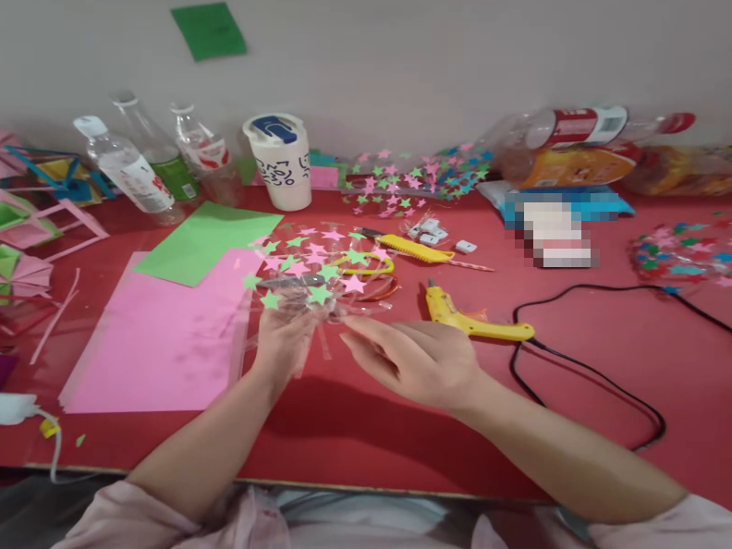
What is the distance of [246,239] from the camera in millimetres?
470

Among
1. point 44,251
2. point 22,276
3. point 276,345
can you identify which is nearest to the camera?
point 276,345

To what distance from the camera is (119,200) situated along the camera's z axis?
19.95 inches

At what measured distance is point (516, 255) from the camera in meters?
0.491

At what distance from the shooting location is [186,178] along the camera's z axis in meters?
0.448

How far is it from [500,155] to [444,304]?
1.217ft

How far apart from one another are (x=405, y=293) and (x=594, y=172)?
39.0 cm

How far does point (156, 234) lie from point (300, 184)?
0.285 meters

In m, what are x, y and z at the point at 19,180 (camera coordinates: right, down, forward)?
(-0.611, -0.223, 0.412)

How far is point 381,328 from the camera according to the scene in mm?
197

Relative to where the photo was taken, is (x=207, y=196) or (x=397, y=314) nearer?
(x=397, y=314)

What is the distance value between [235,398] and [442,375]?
20.6 centimetres

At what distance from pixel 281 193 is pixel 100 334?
1.268 feet

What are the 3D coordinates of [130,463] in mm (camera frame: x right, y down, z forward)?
(-258, 277, 277)

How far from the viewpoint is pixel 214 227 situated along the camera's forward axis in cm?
48.0

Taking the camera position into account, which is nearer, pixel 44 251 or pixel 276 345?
pixel 276 345

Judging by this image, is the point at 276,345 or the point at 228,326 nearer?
the point at 276,345

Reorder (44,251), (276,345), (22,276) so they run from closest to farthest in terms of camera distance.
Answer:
(276,345), (22,276), (44,251)

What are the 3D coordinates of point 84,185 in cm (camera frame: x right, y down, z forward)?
(-52.2, -22.1, 45.6)

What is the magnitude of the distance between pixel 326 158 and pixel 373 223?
18.0 cm

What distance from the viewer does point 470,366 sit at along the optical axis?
7.83 inches

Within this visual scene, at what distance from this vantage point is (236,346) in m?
0.360

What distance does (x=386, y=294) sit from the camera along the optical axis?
0.434 meters
